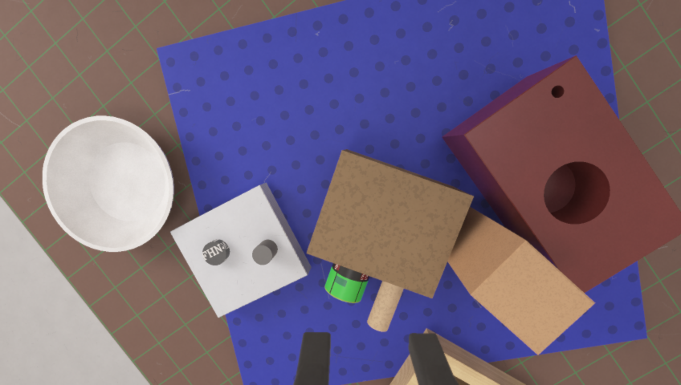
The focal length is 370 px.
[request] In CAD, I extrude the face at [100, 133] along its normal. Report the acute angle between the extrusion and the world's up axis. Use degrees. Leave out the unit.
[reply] 53
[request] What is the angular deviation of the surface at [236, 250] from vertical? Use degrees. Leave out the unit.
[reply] 90
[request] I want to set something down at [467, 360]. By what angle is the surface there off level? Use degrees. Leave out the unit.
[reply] 90
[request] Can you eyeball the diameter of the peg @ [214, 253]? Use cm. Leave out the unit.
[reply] 2
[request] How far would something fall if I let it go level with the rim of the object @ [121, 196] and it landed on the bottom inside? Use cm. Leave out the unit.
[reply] 2
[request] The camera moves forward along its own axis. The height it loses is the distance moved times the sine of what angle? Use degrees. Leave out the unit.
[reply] 82
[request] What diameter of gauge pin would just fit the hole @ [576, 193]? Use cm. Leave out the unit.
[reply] 4
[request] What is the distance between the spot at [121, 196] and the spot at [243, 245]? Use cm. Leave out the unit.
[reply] 11
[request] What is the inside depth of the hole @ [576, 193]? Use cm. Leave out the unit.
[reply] 4
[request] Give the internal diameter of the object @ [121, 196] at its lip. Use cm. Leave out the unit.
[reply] 9
